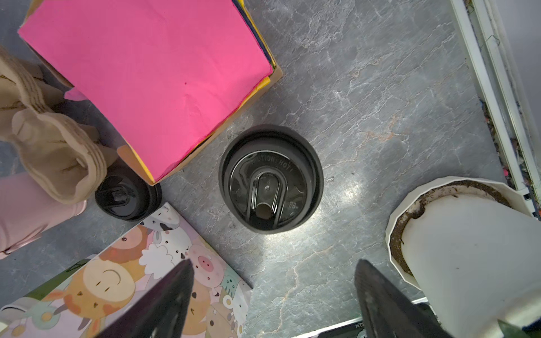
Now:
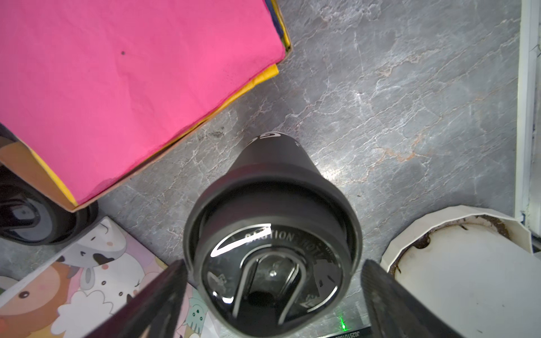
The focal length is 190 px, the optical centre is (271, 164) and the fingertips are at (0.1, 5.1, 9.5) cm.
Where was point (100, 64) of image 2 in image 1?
[173, 91]
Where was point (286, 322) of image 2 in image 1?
[279, 223]
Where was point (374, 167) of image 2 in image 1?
[361, 148]
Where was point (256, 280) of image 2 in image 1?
[259, 195]
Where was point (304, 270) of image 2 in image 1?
[284, 182]
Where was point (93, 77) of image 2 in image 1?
[168, 99]
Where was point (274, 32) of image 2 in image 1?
[264, 56]
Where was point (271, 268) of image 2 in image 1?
[266, 184]
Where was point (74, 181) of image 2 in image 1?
[153, 166]
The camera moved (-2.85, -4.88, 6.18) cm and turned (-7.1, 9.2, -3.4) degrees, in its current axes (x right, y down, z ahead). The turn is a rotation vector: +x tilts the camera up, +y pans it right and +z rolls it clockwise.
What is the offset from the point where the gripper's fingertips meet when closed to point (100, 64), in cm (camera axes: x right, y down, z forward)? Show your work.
In image 1: (173, 91)
Lens distortion: small
Corrected for the turn = (173, 91) rotated by (7.1, -9.2, 3.4) degrees = (128, 45)
Disparity in x = 128 - 100 = 28 px
Pixels from centre = 128 - 271 = -143 px
Depth = (focal length * move right - pixels from centre * move ahead) / disparity = (190 * (-2.85) - (-143) * 6.18) / 28 = (-541.5 - (-883.74)) / 28 = 342.24 / 28 = 12.2 cm
Right of the camera ≈ -11.1 cm
Down from the camera ≈ -6.0 cm
Offset = (right, down, depth) - fingertips = (-11.1, -6.0, 12.2) - (0.1, 5.1, 9.5) = (-11.2, -11.1, 2.7) cm
Between the fingers? no
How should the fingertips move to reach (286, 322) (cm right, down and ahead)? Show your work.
In image 1: (279, 223)
Lens distortion: small
Corrected for the turn = (279, 223) rotated by (7.1, -9.2, 3.4) degrees = (246, 198)
Disparity in y = 198 - 322 = -124 px
Pixels from centre = 198 - 164 = 34 px
Depth = (focal length * move down - pixels from centre * move ahead) / disparity = (190 * (-4.88) - 34 * 6.18) / (-124) = (-927.2 - 210.12) / (-124) = -1137.32 / (-124) = 9.2 cm
Right of the camera ≈ 0.7 cm
Down from the camera ≈ 7.2 cm
Offset = (right, down, depth) - fingertips = (0.7, 7.2, 9.2) - (0.1, 5.1, 9.5) = (0.6, 2.1, -0.3) cm
Between the fingers? maybe
